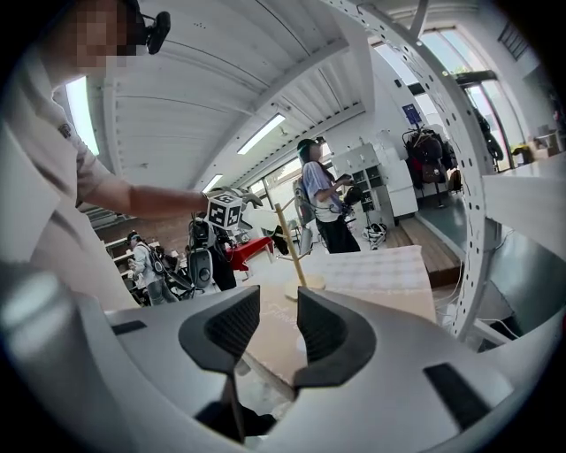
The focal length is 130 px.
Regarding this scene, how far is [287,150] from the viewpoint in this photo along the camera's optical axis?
11.925 ft

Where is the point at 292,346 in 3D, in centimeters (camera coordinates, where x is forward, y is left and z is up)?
(25.4, -2.4, -29.6)

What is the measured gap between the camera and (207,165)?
2.87 metres

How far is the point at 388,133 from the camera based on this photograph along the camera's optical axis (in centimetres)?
201.9

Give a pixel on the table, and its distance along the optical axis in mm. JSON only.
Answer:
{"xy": [389, 265], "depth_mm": 397}

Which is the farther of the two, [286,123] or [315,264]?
[286,123]

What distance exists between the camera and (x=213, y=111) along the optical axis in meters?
1.62

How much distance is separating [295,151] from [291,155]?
17.8 centimetres

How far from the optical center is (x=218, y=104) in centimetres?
152.5

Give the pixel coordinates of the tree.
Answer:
(290, 251)

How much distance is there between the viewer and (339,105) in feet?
7.69

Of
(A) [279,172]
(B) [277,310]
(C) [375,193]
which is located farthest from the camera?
(A) [279,172]

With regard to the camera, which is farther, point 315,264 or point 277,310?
point 315,264

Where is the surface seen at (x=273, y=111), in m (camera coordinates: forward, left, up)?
(2.116, 0.164, 2.136)

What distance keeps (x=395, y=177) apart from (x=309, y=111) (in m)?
2.27

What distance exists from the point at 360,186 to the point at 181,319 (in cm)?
318.0

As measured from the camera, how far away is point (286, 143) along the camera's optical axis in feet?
11.75

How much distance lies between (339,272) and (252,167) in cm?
458.9

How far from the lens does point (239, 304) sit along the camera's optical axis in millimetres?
80
